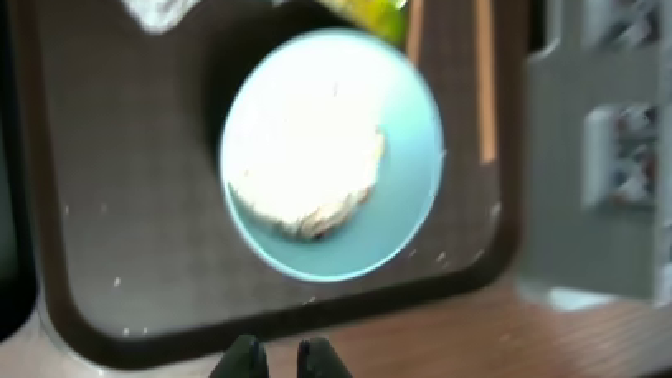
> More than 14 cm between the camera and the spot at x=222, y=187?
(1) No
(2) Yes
2
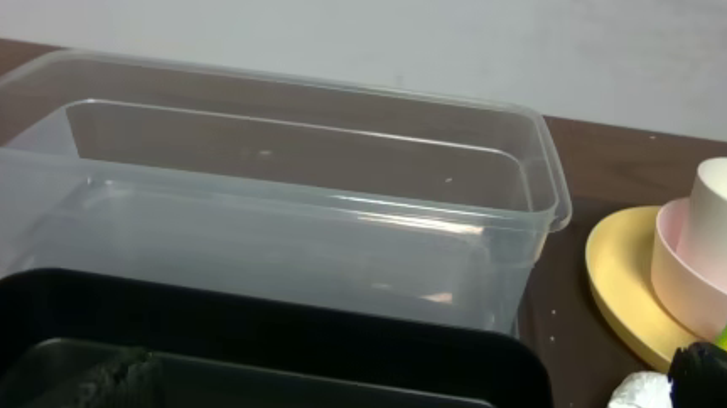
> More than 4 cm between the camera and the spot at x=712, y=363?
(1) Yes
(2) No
1
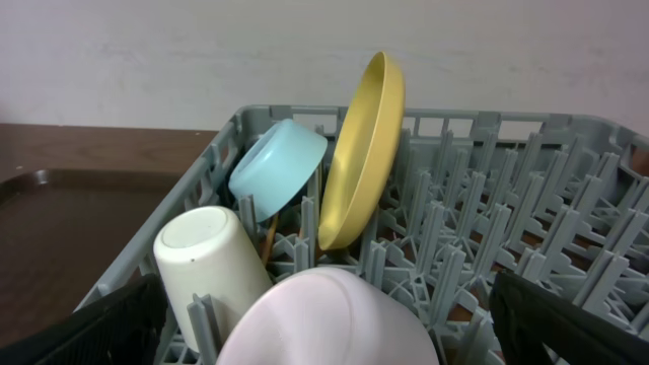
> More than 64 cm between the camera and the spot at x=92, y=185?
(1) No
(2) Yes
1
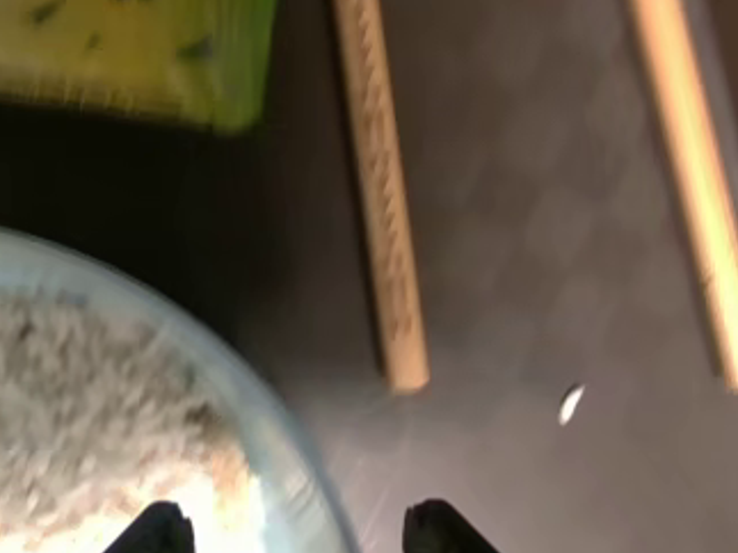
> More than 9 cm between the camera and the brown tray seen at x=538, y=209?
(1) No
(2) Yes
2
